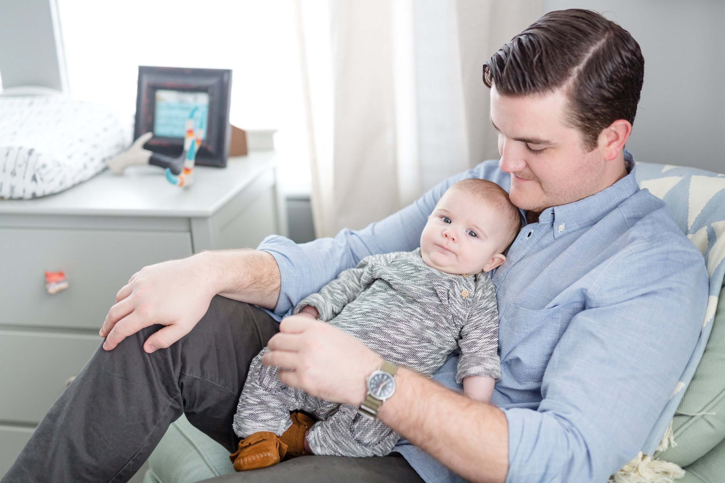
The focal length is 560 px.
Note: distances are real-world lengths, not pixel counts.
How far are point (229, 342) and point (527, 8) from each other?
50.1 inches

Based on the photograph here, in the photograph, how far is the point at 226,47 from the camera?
2.04 meters

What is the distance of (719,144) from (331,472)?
1.43 meters

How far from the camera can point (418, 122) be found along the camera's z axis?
69.2 inches

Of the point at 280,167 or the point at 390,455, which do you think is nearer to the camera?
the point at 390,455

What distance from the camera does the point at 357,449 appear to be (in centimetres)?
99

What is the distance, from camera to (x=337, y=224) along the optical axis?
1.91 meters

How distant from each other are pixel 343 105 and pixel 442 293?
2.80 feet

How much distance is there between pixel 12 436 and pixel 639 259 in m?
1.84

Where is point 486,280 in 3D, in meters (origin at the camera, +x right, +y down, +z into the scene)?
(0.26, 0.08, 1.17)

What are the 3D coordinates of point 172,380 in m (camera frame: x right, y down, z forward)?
(-0.34, 0.25, 1.00)

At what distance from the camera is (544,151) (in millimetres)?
1042

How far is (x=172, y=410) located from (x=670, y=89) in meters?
1.55

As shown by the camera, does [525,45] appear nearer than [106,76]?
Yes

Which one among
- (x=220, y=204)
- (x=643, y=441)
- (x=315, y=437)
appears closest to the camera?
(x=643, y=441)

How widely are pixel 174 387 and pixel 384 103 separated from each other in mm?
1100

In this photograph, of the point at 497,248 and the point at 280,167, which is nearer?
the point at 497,248

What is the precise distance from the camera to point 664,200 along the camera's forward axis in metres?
1.25

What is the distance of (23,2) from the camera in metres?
2.03

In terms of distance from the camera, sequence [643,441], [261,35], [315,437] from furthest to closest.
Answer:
[261,35] → [315,437] → [643,441]

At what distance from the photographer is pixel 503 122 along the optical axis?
106 centimetres

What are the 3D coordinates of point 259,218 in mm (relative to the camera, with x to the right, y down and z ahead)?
(-345, -78, 1880)

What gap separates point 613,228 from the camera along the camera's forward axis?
3.54ft
